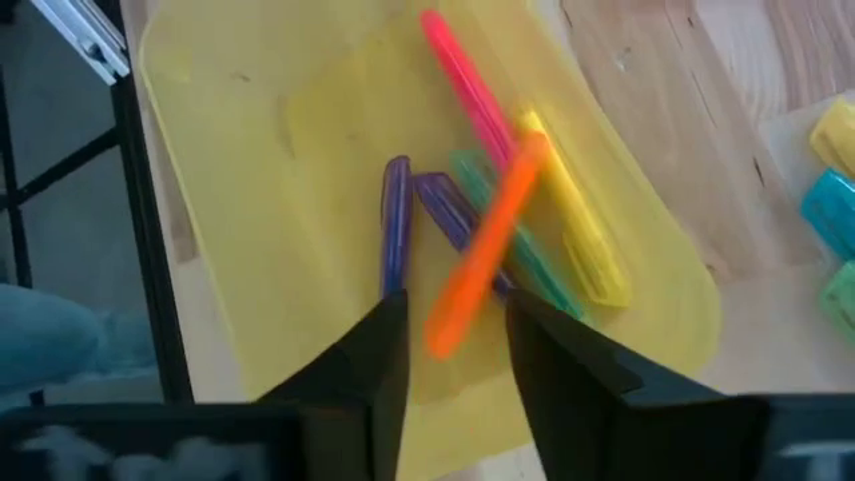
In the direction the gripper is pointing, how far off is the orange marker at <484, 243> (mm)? 46 mm.
